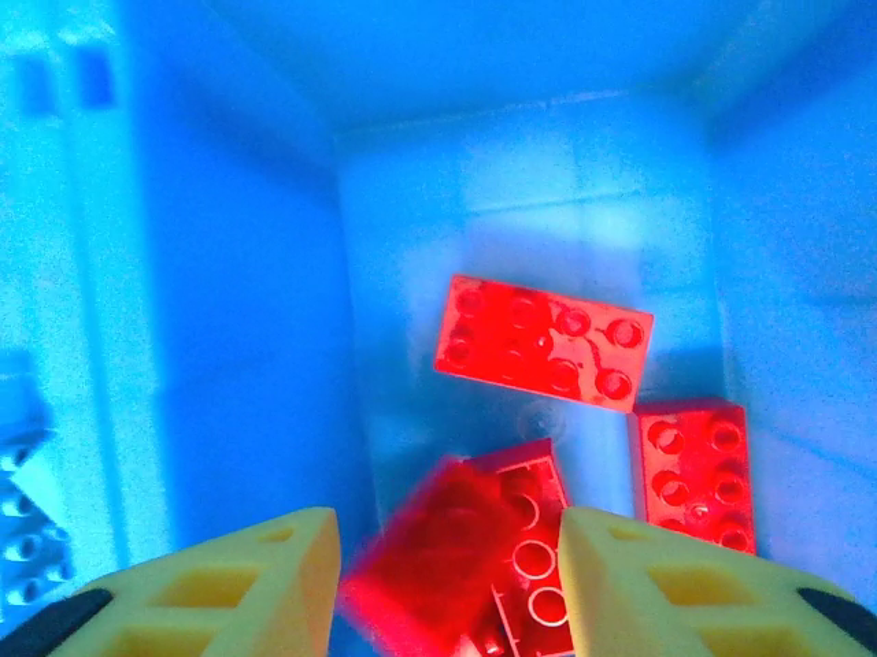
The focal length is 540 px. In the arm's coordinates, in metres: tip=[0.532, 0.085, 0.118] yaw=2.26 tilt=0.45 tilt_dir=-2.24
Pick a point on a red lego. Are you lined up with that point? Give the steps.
Red lego: pixel (543, 342)
Spot straight below the gripper: (476, 426)
Offset right in the image ≈ 0.022 m
Offset up in the image ≈ 0.030 m
Image right, in the arm's axes = (cos(yaw), sin(yaw)) = (cos(2.26), sin(2.26)) = (-0.636, 0.772)
Image up, in the arm's axes = (-sin(yaw), cos(yaw)) = (-0.772, -0.636)
Move = offset right × image right + offset up × image up = 0.022 × (-0.636, 0.772) + 0.030 × (-0.772, -0.636) = (-0.037, -0.002) m
Target = tip + move = (0.532, 0.085) + (-0.037, -0.002) = (0.495, 0.083) m
Length of the move = √((-0.037)² + (-0.002)²) = 0.037 m
Lined up (within 0.02 m)? 0.037 ≥ 0.02, so no
